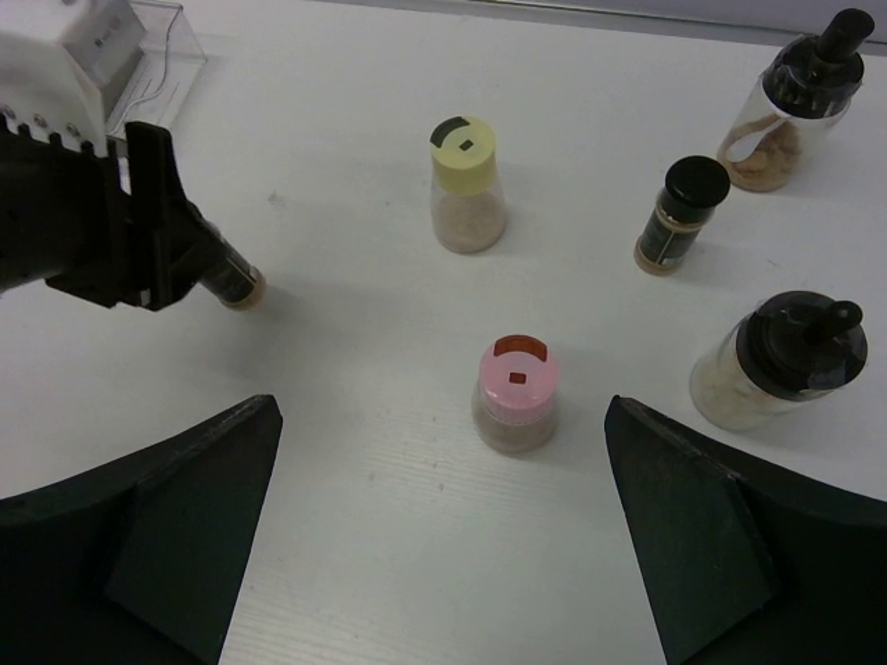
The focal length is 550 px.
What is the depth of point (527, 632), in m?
0.359
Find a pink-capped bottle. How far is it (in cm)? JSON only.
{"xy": [516, 401], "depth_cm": 31.0}
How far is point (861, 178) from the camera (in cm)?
46.0
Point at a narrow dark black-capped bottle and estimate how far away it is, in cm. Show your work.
Position in the image: (697, 180)
Edges: (657, 200), (700, 229)
Apparent span = √((700 − 657)² + (229 − 200)²) = 52 px
Real span ≈ 3.6 cm
Depth = focal length × real span / apparent span = 550 × 3.6 / 52 = 38.1 cm
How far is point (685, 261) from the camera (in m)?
0.447
